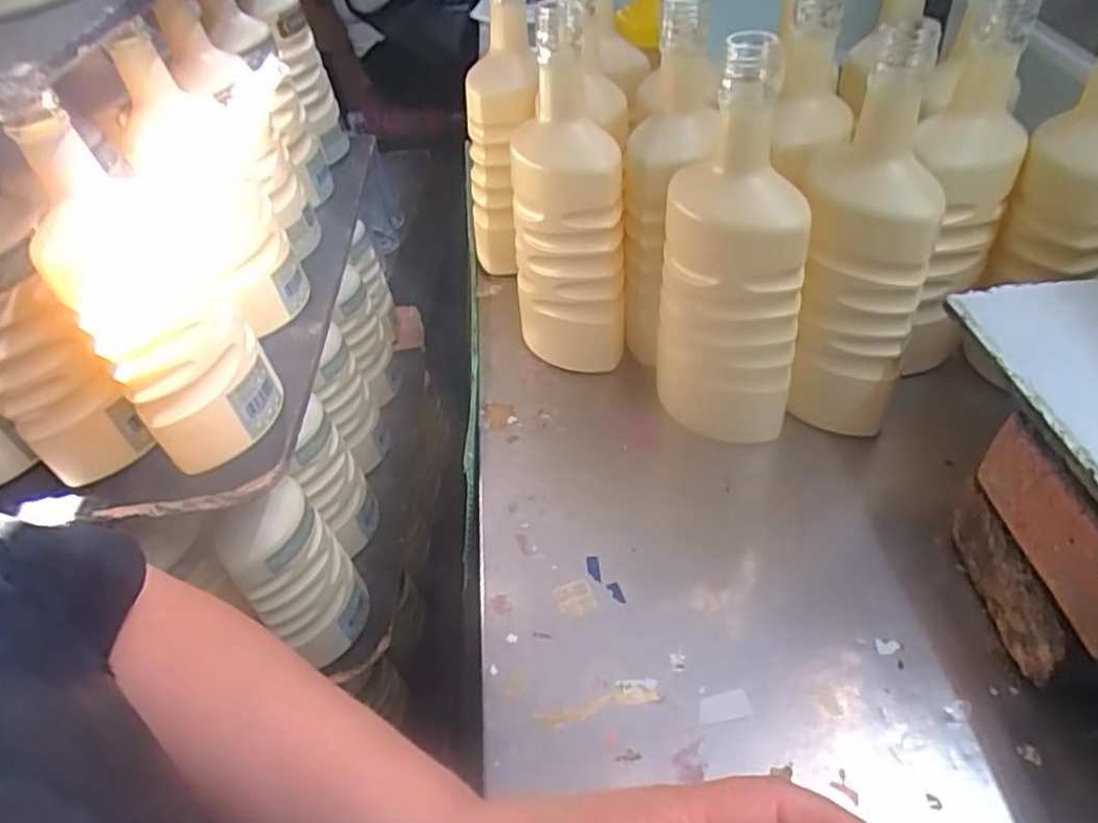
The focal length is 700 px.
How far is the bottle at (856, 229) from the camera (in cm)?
44.4
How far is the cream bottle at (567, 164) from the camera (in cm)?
52.7
